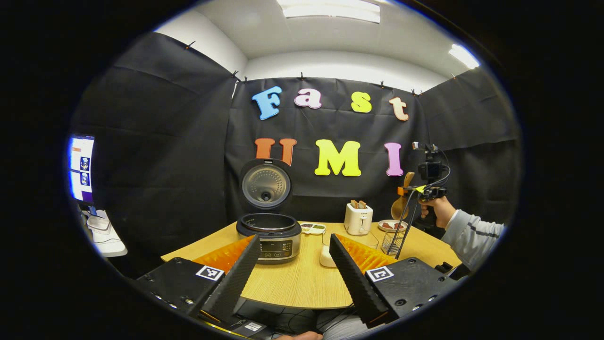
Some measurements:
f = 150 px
How far is the white toaster located at <358, 218> to the wooden table located at <292, 283>, in inches?
Answer:
19.1 inches.
Distance of pixel <309, 90> relative to the wooden spoon located at <402, 200>, in inches?
Answer:
46.9 inches.
does the camera sit more than 20 inches from the white toaster located at <358, 218>
Answer:
Yes.
Is the wooden table located at <292, 283> in excess of 20 inches from the lens?
Answer:
No.
What's the range from the camera to pixel <252, 64>, in inches?
Answer:
51.0 inches.
What is the distance between the camera and the wooden spoon located at <402, 200>, in inches?
Answer:
15.6 inches.
depth check: the rice cooker located at <269, 236> vs the sectioned dish located at <313, 229>, which is farther
Answer:
The sectioned dish.
Which is further off, pixel <253, 279> or pixel <309, 90>?
Answer:
Pixel <309, 90>.
